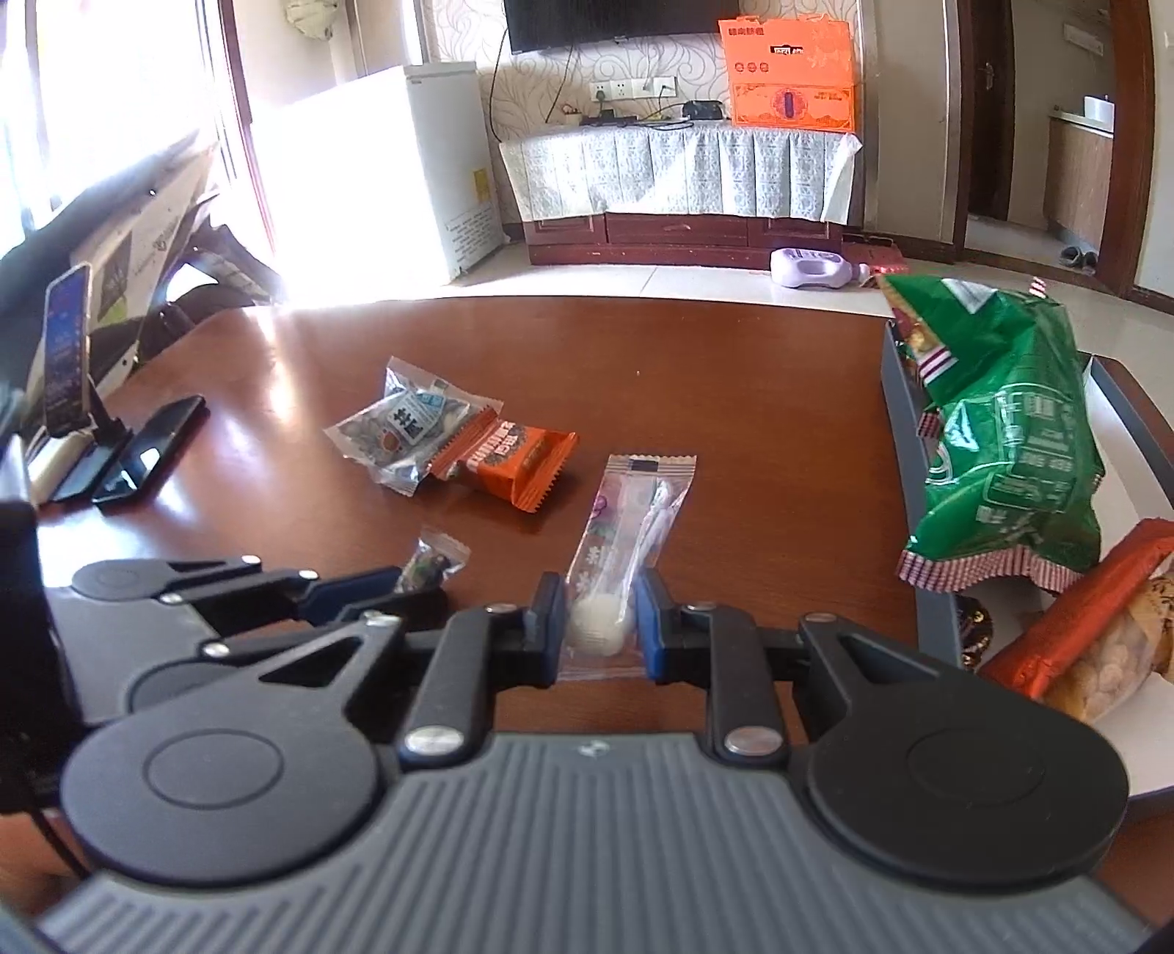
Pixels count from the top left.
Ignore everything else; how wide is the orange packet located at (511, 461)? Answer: Approximately 0.041 m.
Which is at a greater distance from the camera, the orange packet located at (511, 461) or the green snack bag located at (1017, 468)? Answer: The orange packet.
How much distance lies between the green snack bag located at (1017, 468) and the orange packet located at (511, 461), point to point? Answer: Approximately 0.223 m.
